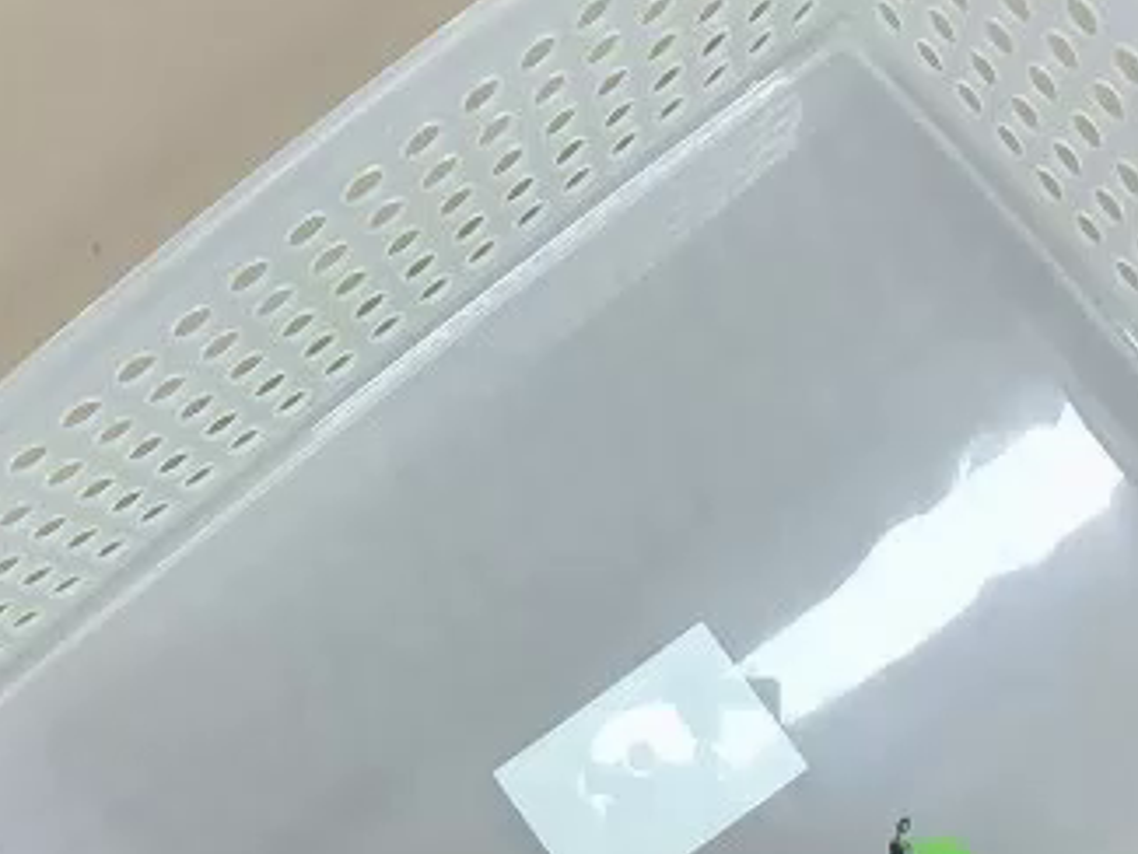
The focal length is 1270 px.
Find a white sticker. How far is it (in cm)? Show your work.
Position in the image: (677, 750)
Opposite edges: (543, 848), (756, 693)
Span in pixels = √((756 - 543)² + (848 - 693)²) = 263 px
True span ≈ 5.1 cm
Depth = focal length × true span / span in pixels = 1270 × 5.1 / 263 = 24.6 cm
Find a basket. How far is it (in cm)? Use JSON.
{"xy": [730, 425], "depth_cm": 24.6}
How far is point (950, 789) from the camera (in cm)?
23.1
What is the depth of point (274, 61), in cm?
27.0
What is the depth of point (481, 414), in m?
0.253
